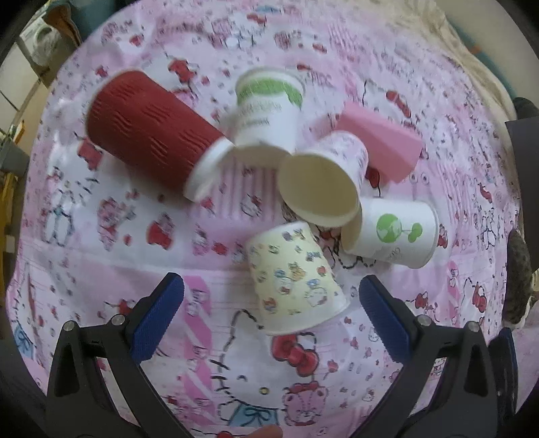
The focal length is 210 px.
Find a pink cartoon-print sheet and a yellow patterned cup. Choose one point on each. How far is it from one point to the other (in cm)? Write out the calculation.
Pink cartoon-print sheet: pixel (101, 256), depth ~ 15.2 cm
Yellow patterned cup: pixel (295, 281), depth ~ 12.6 cm
Difference in the image plane ~ 18.3 cm
Depth difference = 15.2 - 12.6 = 2.6 cm
Total distance = sqrt(difference in the image plane**2 + depth difference**2) = sqrt(18.3**2 + 2.6**2) = 18.5 cm
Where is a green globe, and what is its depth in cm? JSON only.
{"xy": [394, 232], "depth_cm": 14.8}
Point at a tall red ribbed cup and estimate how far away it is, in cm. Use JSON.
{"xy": [148, 130], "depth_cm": 12.2}
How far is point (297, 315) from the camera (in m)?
0.118
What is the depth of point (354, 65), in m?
0.262
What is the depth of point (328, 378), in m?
0.149
